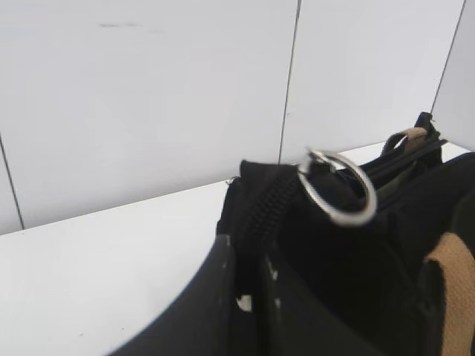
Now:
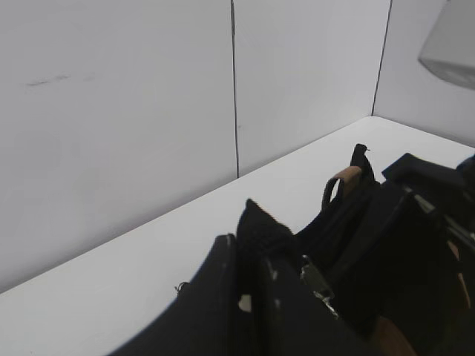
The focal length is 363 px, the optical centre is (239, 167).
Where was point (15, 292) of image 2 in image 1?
[50, 229]
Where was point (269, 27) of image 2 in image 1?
[333, 16]
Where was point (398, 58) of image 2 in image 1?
[460, 74]
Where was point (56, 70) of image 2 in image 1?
[128, 16]
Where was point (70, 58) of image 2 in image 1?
[143, 7]
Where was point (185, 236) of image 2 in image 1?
[220, 209]
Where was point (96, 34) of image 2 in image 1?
out of view
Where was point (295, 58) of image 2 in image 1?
[354, 54]
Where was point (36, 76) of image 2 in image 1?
[109, 17]
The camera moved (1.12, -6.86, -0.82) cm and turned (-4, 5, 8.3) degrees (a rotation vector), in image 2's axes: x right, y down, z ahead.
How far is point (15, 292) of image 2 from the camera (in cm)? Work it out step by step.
Same point in image 1: (50, 229)
Lens distortion: small
Corrected for the turn = (50, 229) rotated by (4, -5, -8.3) degrees = (20, 236)
Parallax in y = 236 - 292 = -56 px
Pixels from centre = 236 - 167 = 69 px
Depth = (focal length · move down - pixels from centre · move ahead) / parallax = (363 · (-6.86) - 69 · (-0.82)) / (-56) = (-2490.18 - (-56.58)) / (-56) = -2433.6 / (-56) = 43.5 cm
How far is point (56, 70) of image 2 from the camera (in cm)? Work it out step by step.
Same point in image 1: (128, 16)
Lens distortion: small
Corrected for the turn = (128, 16) rotated by (4, -5, -8.3) degrees = (64, 1)
Parallax in y = 1 - 70 = -69 px
Pixels from centre = 1 - 167 = -166 px
Depth = (focal length · move down - pixels from centre · move ahead) / parallax = (363 · (-6.86) - (-166) · (-0.82)) / (-69) = (-2490.18 - 136.12) / (-69) = -2626.3 / (-69) = 38.1 cm
